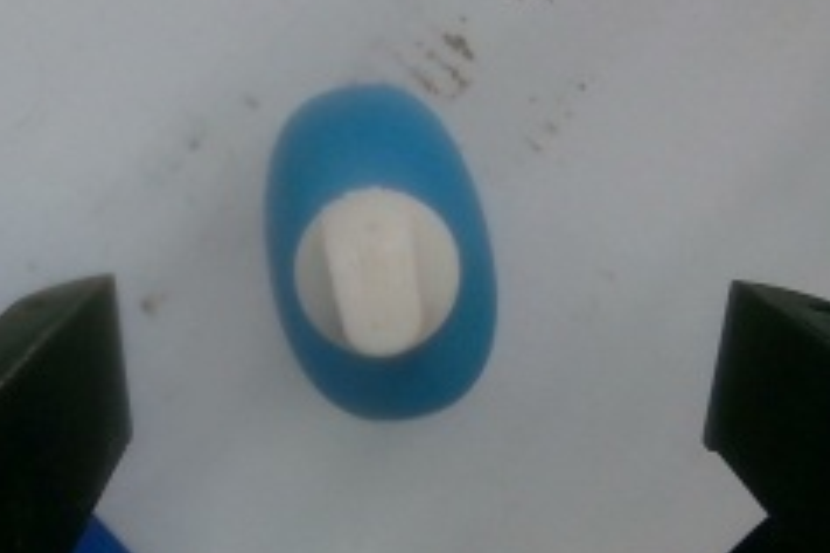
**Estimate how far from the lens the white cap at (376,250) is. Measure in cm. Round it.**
Approximately 14 cm

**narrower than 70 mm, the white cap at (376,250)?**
Yes

